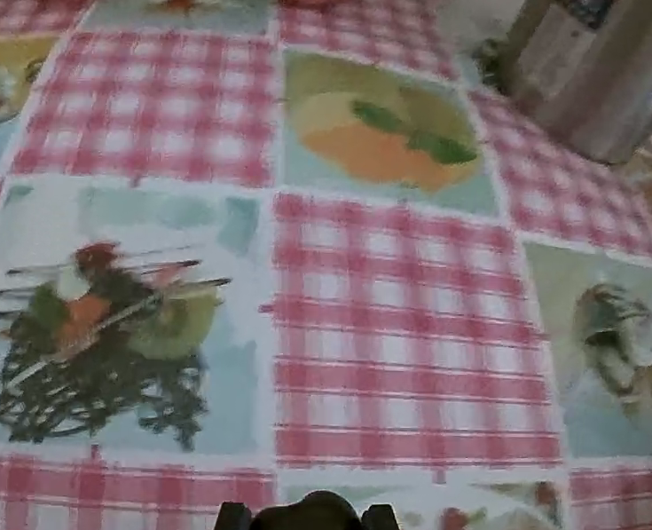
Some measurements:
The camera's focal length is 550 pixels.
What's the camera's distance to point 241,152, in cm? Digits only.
25.2
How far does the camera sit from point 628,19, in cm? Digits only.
26.6
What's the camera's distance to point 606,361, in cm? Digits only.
24.1
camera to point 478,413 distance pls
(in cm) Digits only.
20.6
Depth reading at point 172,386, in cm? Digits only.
18.1
